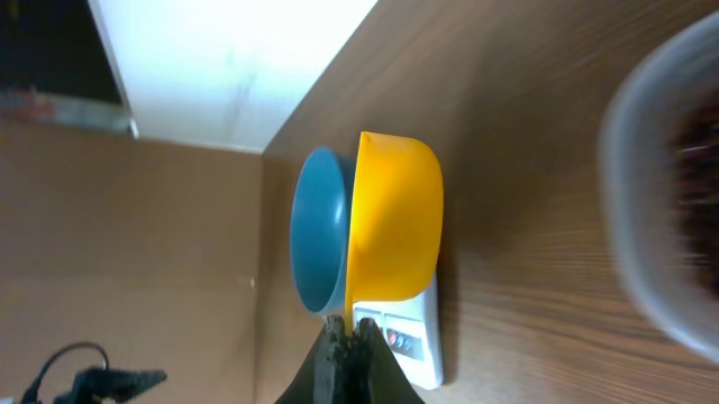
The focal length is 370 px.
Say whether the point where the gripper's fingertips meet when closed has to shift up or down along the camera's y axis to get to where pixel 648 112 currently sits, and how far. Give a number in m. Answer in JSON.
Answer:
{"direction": "up", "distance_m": 0.069}

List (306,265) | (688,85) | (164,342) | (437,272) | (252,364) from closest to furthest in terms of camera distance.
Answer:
(688,85), (437,272), (306,265), (164,342), (252,364)

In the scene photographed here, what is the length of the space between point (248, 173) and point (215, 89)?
0.409 metres

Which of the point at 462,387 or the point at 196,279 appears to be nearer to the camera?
the point at 462,387

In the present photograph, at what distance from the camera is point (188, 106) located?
2.868 ft

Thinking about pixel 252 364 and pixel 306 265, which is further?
pixel 252 364

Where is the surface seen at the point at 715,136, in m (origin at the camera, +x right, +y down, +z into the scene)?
(0.135, -0.025, 0.137)

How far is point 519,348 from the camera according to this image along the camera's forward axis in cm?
26.3

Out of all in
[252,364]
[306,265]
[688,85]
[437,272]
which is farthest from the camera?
[252,364]

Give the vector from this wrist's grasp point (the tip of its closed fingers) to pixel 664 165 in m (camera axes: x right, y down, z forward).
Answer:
(0.123, -0.049, 0.049)

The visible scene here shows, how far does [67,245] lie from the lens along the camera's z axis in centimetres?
93.5

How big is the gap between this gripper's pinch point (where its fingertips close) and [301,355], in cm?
66.2

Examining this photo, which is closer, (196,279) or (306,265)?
(306,265)

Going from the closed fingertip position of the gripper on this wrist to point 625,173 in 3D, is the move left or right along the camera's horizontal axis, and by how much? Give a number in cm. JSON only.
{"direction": "right", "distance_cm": 10.4}

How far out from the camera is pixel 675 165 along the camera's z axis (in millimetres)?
144

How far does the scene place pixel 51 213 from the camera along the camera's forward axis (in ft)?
3.057

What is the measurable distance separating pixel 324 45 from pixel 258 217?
2.176 feet

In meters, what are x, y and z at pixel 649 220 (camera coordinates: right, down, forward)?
(0.113, 0.007, 0.139)

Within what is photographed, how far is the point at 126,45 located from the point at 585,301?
76.7 centimetres

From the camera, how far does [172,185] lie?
1.067 m

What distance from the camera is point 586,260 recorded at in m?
0.224

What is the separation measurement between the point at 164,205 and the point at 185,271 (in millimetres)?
198

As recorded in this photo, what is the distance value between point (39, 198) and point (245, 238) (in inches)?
20.67

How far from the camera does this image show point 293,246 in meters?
0.443

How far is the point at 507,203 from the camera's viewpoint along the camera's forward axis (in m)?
0.284

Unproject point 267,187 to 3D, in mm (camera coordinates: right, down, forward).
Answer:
(-262, -40, 1081)

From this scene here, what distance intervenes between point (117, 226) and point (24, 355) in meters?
0.355
